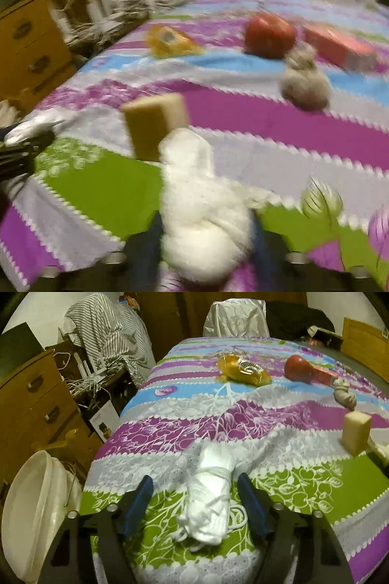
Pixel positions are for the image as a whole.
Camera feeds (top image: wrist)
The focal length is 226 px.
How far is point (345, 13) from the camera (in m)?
0.47
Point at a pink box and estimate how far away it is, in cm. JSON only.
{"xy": [339, 49], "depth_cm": 24.3}
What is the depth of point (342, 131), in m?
0.16
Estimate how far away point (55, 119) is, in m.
0.24
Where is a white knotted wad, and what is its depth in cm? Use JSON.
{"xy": [202, 212], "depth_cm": 10.1}
